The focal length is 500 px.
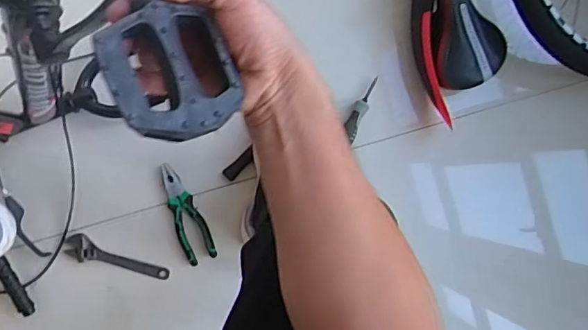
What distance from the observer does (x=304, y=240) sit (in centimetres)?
35.9

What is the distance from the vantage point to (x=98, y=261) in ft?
2.924

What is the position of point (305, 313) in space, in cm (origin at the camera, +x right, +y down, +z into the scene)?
(0.8, 10.9, 36.4)

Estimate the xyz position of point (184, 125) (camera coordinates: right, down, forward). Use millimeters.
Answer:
(-68, -25, 311)

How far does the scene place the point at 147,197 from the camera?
88.9 cm

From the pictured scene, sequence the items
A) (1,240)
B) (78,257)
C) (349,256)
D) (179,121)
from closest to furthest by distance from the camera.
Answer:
(179,121), (349,256), (1,240), (78,257)

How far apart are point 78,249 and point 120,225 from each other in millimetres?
84

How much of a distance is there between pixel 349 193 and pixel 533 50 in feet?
2.464

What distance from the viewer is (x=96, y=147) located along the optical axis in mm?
864

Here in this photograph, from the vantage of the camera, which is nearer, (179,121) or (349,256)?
(179,121)

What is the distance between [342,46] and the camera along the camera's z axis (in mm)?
930

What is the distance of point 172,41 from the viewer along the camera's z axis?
321mm

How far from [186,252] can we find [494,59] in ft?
2.070

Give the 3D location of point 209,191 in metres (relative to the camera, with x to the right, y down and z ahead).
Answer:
(-0.154, 0.048, 0.901)

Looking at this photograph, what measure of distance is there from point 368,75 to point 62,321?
0.706 metres

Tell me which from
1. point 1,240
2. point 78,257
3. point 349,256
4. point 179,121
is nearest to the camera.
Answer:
point 179,121

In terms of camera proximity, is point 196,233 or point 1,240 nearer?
point 1,240

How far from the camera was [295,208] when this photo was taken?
0.361m

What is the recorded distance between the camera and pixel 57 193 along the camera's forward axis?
870mm

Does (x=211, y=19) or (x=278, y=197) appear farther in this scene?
(x=278, y=197)

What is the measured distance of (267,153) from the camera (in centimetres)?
36.9

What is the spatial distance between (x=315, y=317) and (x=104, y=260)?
644mm

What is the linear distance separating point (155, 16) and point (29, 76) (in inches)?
14.56
